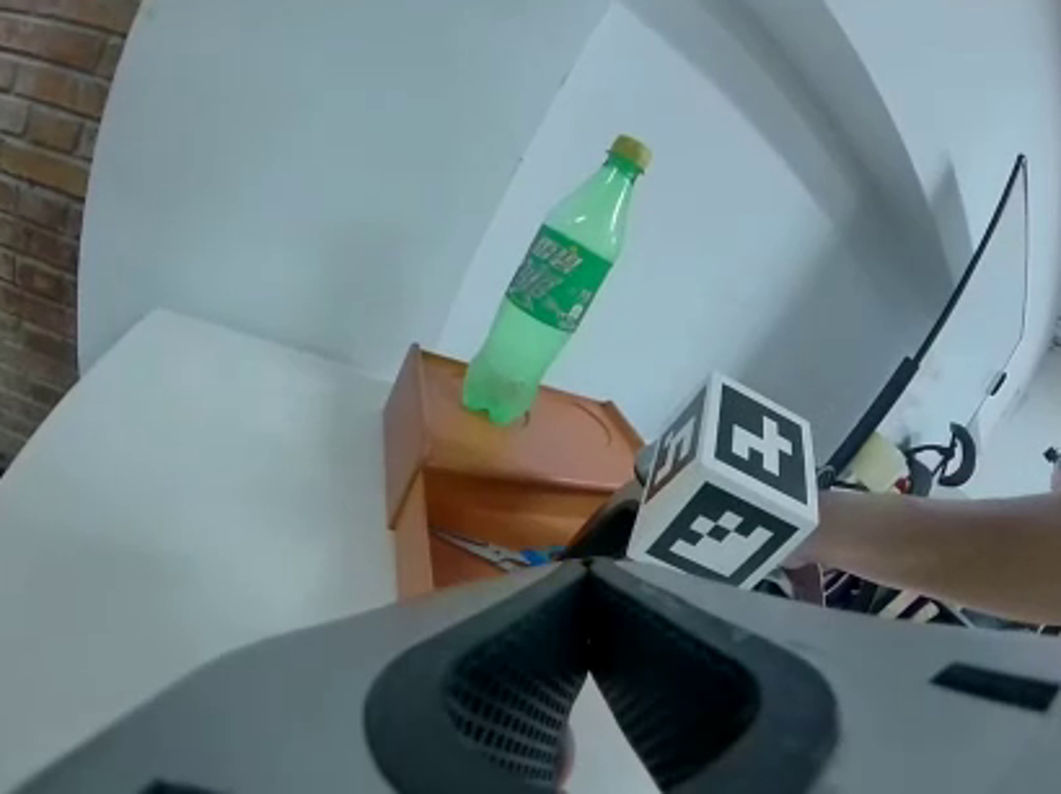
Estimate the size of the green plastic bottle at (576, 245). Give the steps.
Physical size: about 23.1 cm
Edges: (486, 411), (633, 141)
Size in pixels = sqrt((633 - 486)^2 + (411 - 141)^2) = 307 px
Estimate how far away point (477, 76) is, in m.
0.294
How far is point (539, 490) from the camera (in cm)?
29.8
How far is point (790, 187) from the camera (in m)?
0.686
